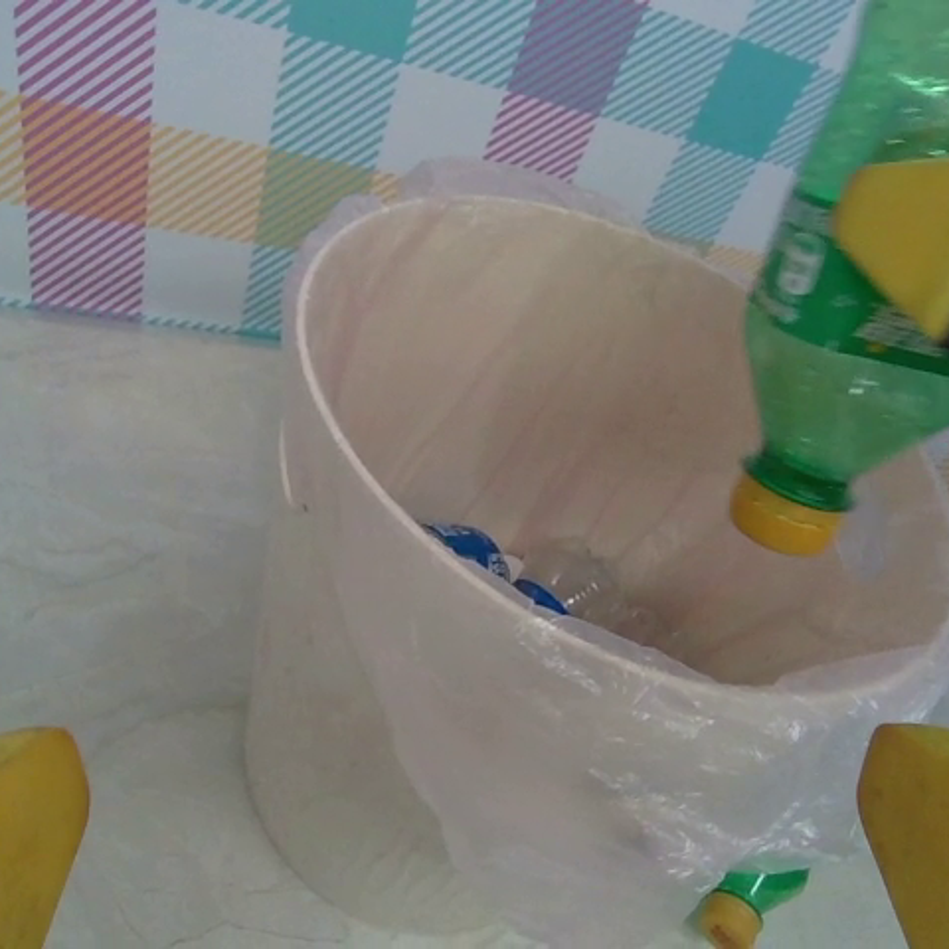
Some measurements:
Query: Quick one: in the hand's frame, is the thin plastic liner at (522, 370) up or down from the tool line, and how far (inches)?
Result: Go 2.5 inches down.
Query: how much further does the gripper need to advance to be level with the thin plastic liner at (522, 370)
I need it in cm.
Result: That'd be 34.6 centimeters.
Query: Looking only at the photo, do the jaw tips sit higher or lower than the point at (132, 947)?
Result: In the photo, the jaw tips appear higher than the point at (132, 947).
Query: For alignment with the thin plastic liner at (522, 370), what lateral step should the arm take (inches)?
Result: 1.3 inches to the right.
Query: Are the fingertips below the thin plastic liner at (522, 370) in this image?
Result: Yes.
